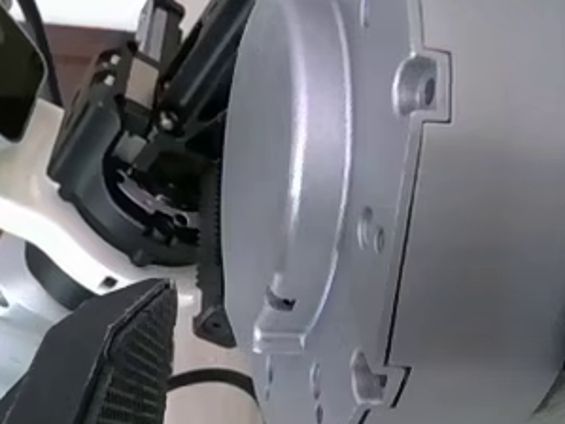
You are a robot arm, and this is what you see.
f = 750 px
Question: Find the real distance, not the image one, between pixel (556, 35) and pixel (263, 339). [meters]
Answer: 0.060

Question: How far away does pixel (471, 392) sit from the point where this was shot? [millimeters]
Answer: 94

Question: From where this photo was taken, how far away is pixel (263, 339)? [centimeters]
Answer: 11.5

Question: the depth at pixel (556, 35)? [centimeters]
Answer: 8.4

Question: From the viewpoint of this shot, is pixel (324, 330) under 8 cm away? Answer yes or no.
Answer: no

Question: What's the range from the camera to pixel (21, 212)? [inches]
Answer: 7.3

